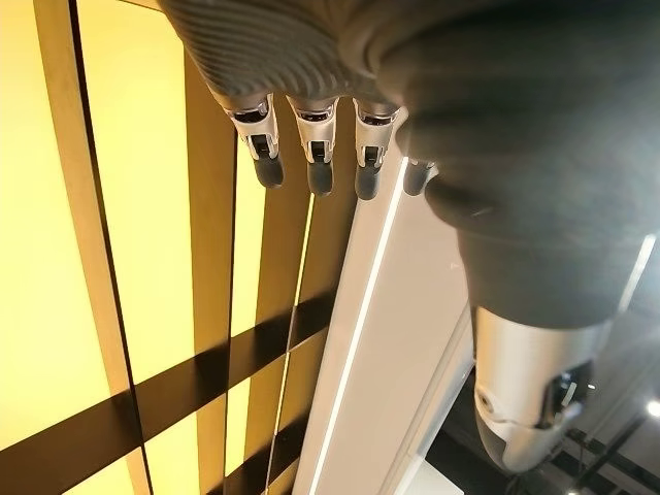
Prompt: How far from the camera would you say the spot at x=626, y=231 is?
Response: 62 millimeters.

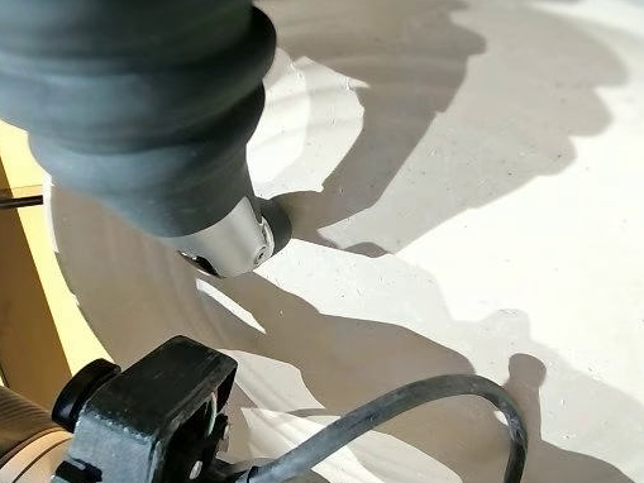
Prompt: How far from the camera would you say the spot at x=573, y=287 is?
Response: 121 millimeters.

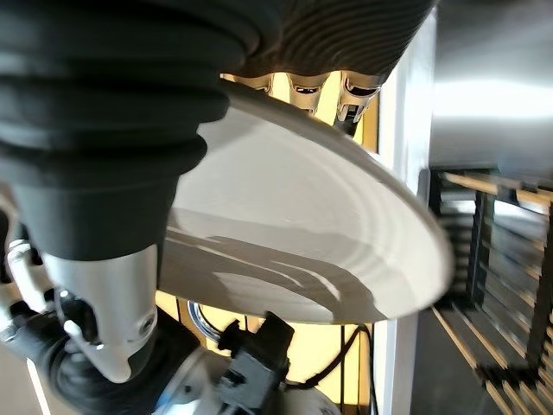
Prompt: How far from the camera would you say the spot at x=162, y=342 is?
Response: 135 millimeters.

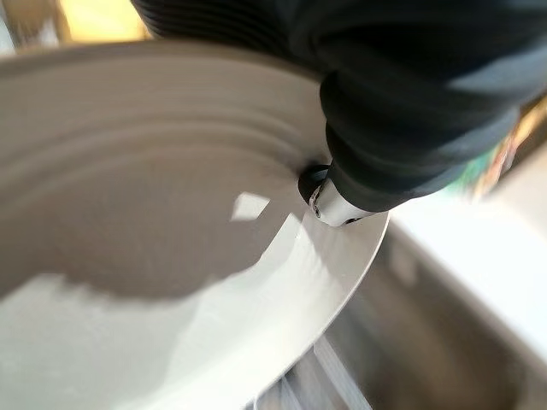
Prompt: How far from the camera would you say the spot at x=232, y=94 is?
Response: 80 millimeters.

